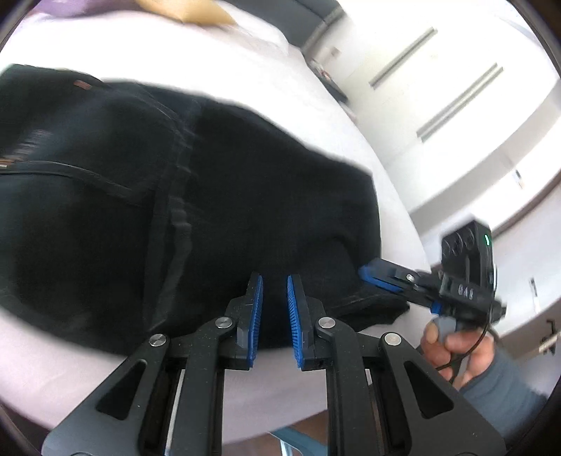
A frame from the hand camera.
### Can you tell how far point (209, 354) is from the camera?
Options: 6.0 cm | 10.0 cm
6.0 cm

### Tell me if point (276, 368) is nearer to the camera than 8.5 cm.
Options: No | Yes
No

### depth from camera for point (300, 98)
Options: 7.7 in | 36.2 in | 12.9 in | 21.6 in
21.6 in

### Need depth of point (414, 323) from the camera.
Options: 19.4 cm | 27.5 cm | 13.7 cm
27.5 cm

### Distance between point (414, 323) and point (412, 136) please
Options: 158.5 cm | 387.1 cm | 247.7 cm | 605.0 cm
158.5 cm

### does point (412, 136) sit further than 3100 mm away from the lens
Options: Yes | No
No

